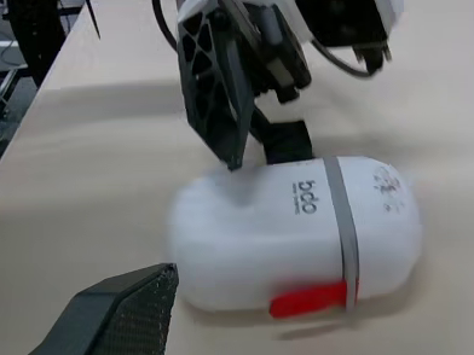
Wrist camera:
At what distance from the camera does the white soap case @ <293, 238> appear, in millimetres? Somewhere near 193 millimetres.
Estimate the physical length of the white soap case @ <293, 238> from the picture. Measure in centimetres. Maybe 11.0 centimetres.
